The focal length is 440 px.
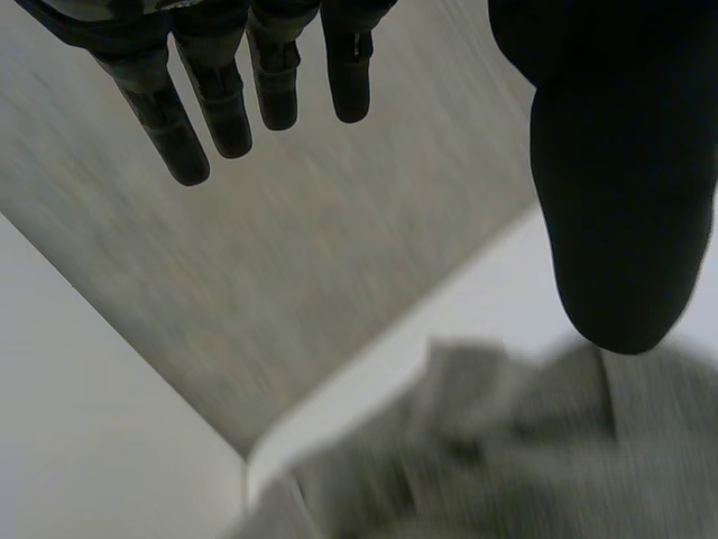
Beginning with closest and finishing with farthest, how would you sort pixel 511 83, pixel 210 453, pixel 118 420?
pixel 118 420
pixel 210 453
pixel 511 83

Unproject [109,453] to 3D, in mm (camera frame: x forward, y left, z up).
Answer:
(364, 209, -150)

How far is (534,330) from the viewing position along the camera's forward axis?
0.38 m

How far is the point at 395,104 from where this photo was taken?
554 mm

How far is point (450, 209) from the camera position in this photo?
0.59 metres

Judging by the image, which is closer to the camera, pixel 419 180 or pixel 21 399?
pixel 21 399

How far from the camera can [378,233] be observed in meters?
0.57

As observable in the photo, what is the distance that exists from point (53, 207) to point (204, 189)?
16.3cm

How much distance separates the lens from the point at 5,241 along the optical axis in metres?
0.44

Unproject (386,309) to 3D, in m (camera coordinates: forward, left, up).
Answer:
(0.589, -0.035, -0.048)

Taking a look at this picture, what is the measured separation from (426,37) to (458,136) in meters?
0.13

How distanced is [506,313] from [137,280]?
0.41m

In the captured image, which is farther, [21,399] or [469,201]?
[469,201]

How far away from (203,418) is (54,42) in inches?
17.92

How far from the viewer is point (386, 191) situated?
56.7 centimetres

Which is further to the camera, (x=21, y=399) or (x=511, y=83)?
(x=511, y=83)

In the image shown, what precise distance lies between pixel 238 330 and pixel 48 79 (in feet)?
1.12

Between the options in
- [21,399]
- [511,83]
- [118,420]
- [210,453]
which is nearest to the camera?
[21,399]

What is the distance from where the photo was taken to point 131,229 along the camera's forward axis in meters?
0.50

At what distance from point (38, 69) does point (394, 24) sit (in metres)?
0.40

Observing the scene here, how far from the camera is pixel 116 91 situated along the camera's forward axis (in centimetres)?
48.1

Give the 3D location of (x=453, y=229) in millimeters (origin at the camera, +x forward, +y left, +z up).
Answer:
(596, -127, 59)

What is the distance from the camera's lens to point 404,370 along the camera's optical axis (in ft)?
1.57
